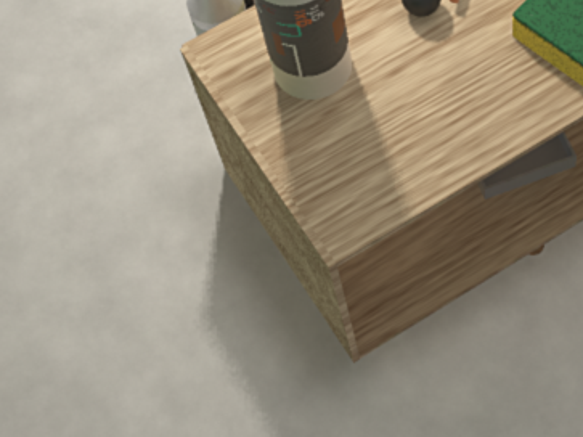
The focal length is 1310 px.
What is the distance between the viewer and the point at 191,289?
144.6 cm

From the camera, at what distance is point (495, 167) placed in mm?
1192

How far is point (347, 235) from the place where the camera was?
3.876 ft

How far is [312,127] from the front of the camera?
1237mm

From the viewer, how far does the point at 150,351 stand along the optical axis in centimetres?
142.1

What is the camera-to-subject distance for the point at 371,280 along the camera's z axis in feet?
4.639
